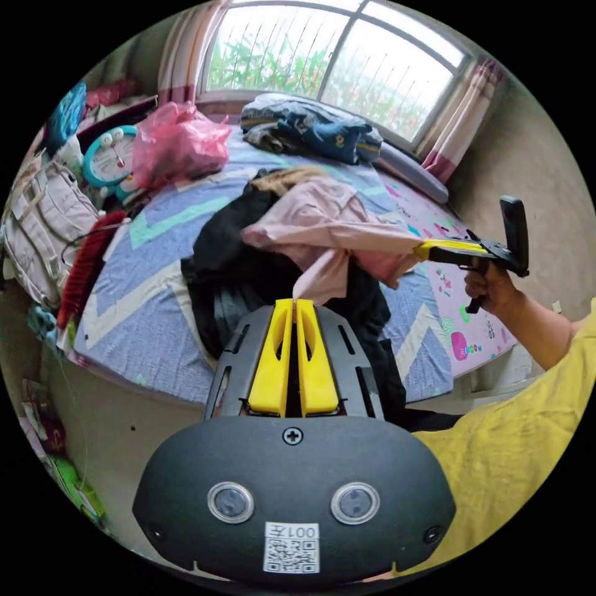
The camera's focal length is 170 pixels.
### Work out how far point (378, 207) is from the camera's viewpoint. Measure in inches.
Relative to the camera, point (378, 207) sits at a depth of 29.0 inches.

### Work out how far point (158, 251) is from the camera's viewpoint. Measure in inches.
Relative to the camera, point (158, 251) sits at a depth of 13.4 inches.

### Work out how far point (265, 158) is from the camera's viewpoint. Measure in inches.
Relative to the camera, point (265, 158) sits at a depth of 27.0 inches.

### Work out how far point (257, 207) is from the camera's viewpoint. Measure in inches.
Relative to the camera, point (257, 207) sits at a depth of 13.5 inches.

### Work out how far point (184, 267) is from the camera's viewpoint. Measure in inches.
Relative to the camera, point (184, 267) sits at a depth of 12.6 inches.

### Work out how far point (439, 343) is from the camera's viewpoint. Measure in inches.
Relative to the camera, point (439, 343) sits at a depth of 18.0 inches.

